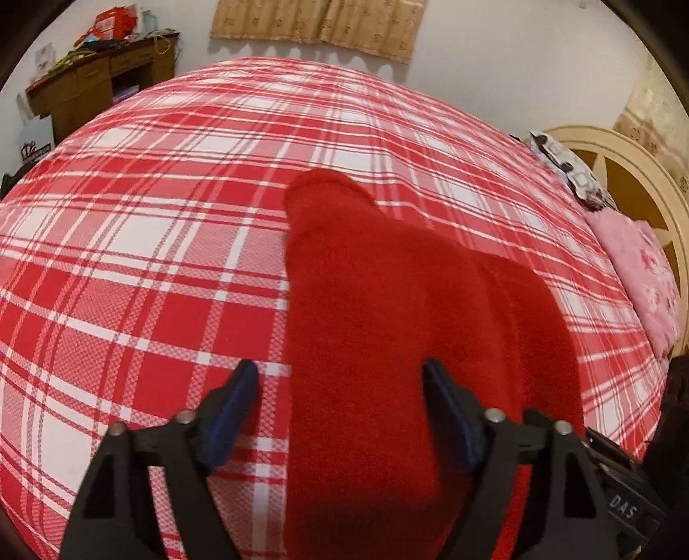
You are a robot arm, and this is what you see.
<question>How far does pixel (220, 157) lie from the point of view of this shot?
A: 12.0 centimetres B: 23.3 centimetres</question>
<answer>B</answer>
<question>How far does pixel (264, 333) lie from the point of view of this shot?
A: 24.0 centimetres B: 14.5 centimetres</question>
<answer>B</answer>
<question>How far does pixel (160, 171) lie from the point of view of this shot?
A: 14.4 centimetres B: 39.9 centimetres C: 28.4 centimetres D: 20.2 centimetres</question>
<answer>D</answer>
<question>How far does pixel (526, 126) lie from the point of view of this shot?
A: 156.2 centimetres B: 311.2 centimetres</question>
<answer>A</answer>
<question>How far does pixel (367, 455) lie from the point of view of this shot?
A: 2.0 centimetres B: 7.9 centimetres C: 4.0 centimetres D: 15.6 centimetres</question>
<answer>B</answer>
